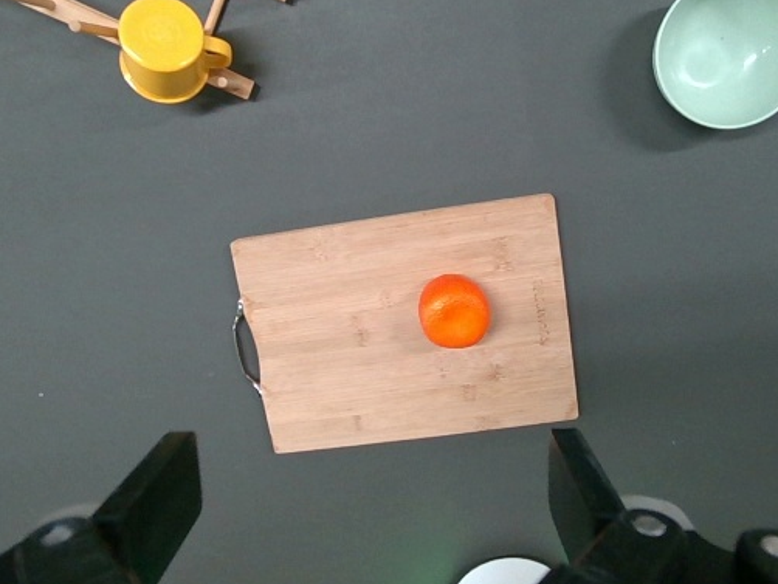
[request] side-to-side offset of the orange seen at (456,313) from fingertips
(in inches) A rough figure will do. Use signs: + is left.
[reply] -2
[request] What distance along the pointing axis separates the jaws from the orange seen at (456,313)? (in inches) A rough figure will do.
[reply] 15
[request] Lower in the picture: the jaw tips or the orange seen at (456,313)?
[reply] the jaw tips
